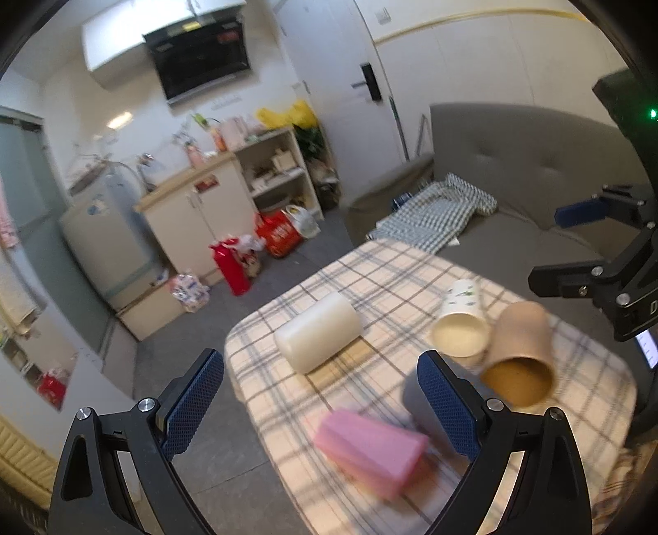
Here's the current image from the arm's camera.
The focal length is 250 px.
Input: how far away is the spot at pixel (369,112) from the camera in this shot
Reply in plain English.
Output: Seen from the camera, the spot at pixel (369,112) lies at a depth of 131 cm.
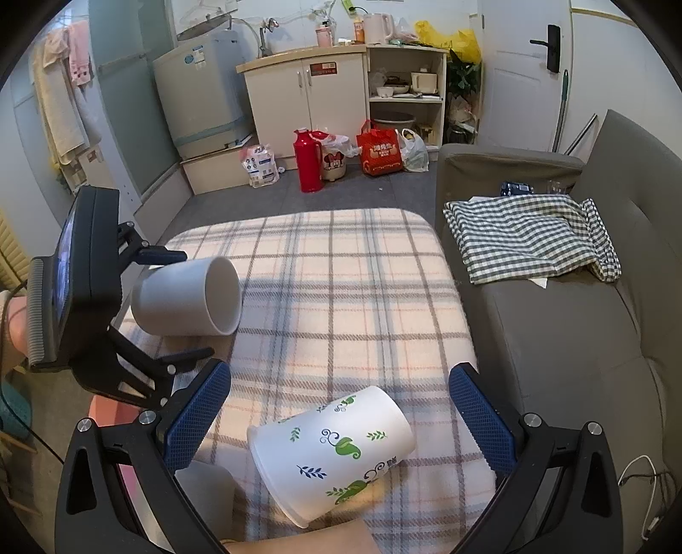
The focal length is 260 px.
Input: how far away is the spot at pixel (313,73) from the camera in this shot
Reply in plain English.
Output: Seen from the camera, the spot at pixel (313,73) lies at a depth of 112 cm.
